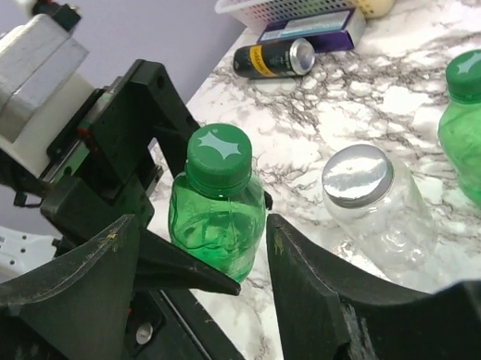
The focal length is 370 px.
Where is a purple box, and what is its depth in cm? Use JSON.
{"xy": [335, 31], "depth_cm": 53.9}
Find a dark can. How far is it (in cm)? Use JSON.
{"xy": [291, 57], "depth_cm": 55.7}
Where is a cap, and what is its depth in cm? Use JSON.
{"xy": [476, 77], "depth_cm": 22.5}
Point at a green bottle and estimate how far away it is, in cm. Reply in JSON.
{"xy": [217, 208], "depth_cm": 18.3}
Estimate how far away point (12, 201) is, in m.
0.711
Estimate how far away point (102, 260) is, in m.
0.102
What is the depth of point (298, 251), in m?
0.101
